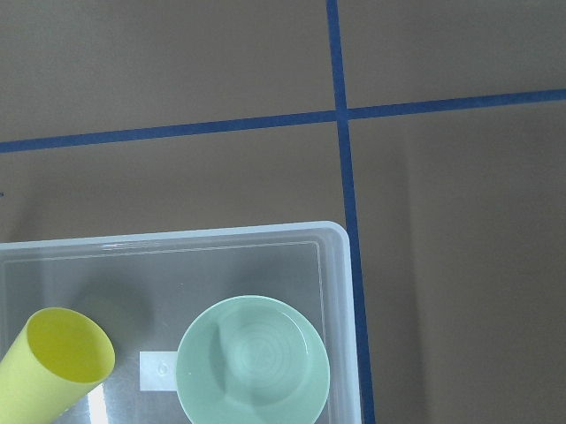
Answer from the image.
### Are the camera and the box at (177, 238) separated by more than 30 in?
nope

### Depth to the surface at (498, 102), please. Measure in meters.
0.36

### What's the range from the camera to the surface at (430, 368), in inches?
14

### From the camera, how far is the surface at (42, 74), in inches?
15

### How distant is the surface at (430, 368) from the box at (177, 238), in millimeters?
243

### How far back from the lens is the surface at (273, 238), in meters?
0.36

